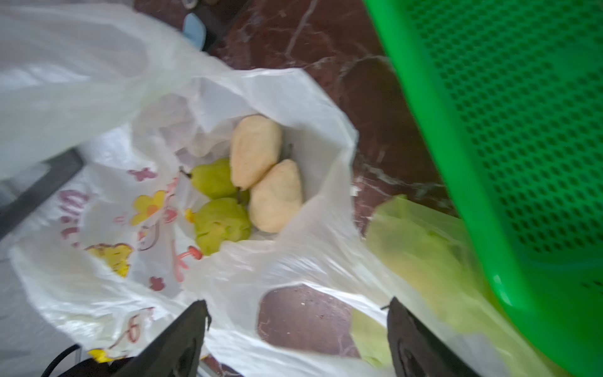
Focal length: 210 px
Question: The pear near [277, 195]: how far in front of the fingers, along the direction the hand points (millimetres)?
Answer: 155 mm

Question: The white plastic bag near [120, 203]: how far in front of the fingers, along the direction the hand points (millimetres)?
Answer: 91 mm

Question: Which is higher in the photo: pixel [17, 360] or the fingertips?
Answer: The fingertips

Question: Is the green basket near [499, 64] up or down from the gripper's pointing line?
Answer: Up

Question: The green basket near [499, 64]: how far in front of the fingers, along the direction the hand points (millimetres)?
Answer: 167 mm

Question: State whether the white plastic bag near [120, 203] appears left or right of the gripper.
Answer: Left

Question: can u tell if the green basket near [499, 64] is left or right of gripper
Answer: Right

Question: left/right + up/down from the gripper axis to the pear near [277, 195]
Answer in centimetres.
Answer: Left by 2.2 cm, then down by 2.8 cm

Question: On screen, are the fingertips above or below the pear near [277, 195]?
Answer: Below

